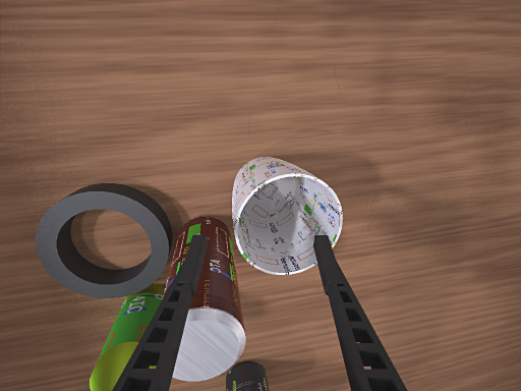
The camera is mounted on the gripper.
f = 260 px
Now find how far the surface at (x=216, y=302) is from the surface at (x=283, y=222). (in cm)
About 12.1 cm.

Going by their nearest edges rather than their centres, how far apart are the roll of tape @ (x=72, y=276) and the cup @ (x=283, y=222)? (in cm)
About 6.5 cm.

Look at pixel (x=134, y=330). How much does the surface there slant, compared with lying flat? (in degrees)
About 90 degrees.

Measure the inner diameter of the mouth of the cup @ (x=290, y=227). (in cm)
About 7.2 cm.

